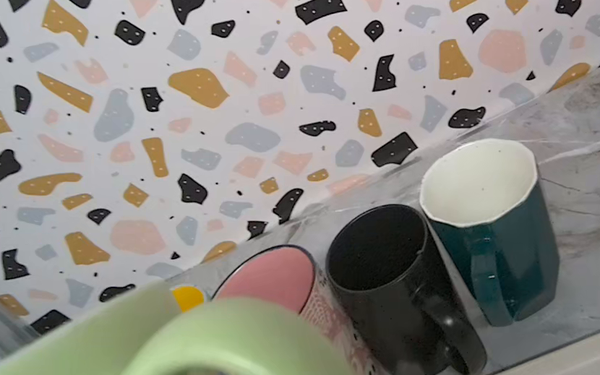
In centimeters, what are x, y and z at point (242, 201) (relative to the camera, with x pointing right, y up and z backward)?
(-6.7, -1.4, -64.3)

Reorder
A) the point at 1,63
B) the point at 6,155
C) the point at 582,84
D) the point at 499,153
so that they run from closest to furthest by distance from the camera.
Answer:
the point at 499,153 → the point at 582,84 → the point at 1,63 → the point at 6,155

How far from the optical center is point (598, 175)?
1.355ft

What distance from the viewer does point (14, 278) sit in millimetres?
688

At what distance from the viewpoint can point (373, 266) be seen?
40.0 cm

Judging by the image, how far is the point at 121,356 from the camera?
0.300 ft

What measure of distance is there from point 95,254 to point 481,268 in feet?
1.734

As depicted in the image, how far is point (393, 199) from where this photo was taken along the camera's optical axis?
21.25 inches

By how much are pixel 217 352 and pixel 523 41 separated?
573mm

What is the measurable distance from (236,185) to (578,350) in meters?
0.425

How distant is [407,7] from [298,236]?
0.910 ft

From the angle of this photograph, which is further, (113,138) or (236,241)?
(236,241)

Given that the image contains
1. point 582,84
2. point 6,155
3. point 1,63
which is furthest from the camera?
point 6,155

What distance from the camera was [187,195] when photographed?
636 mm

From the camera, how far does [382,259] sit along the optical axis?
400mm

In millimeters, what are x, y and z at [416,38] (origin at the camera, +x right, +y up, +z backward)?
(136, 162, -538)

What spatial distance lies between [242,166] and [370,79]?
0.186m

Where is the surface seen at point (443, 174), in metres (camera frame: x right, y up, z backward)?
(0.110, 0.009, -0.358)

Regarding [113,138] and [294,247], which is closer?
[294,247]

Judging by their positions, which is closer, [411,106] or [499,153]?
[499,153]

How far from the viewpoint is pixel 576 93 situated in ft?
1.664

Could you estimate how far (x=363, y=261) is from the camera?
0.397 m

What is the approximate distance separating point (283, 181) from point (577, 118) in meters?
0.354
